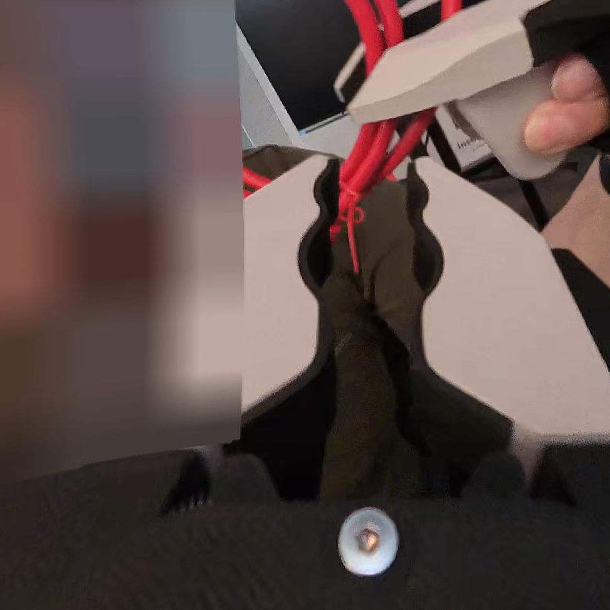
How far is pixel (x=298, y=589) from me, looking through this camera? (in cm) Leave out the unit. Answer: 5.5
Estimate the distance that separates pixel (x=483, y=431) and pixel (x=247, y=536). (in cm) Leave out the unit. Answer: 3.2
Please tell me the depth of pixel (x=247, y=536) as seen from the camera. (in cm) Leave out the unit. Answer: 5.9
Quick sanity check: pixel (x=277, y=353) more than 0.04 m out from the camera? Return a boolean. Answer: true
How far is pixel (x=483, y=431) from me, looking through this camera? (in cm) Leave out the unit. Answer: 7.0
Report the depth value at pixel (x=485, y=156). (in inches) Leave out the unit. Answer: 32.6
